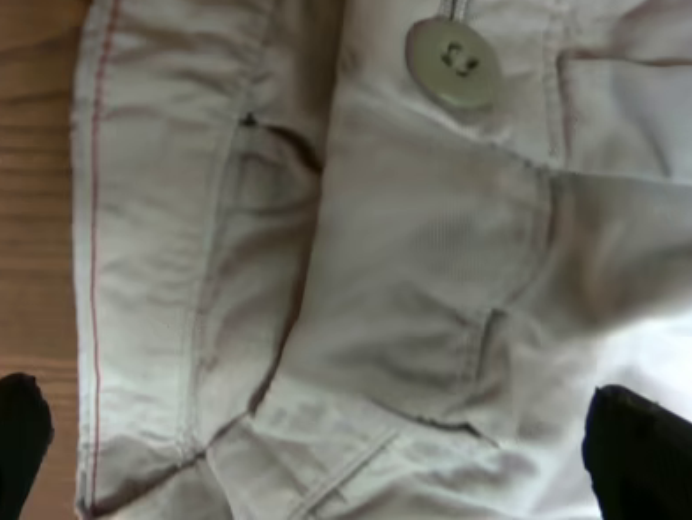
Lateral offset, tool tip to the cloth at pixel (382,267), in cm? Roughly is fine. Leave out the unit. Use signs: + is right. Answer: 2
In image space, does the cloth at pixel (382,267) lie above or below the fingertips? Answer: above
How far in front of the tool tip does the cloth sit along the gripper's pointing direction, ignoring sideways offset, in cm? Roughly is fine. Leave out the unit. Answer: 6
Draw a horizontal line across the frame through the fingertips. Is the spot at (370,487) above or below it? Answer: below
